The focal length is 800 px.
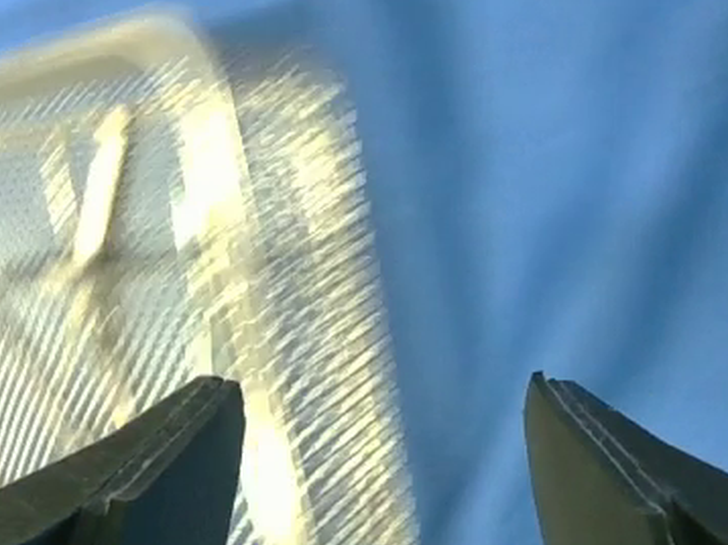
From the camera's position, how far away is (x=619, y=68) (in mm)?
218

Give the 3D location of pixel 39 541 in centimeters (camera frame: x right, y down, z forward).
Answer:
(-2.8, 2.4, 7.0)

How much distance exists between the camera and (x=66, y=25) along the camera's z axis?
1.152 ft

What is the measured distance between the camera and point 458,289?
0.264 m

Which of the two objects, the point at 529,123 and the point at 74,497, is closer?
the point at 74,497

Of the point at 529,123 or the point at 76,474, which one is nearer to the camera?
the point at 76,474

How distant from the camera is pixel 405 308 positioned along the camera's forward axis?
0.912 ft

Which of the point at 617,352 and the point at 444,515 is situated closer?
the point at 617,352

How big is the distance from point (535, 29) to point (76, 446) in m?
0.327

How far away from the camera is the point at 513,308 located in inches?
9.99

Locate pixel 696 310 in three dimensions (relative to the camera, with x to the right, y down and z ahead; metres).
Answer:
(0.093, 0.011, 0.220)

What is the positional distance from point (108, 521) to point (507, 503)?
0.698 ft

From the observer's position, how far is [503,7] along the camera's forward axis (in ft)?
0.765

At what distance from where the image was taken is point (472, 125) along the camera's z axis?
24.8cm

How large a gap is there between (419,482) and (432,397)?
0.036 m

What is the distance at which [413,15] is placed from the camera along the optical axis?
0.250 metres

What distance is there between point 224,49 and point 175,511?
0.743 feet

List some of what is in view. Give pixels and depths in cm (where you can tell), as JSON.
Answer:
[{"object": "silver wire-mesh tray", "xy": [330, 407]}, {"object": "royal-blue cloth wrap", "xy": [712, 100], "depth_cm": 20.5}]
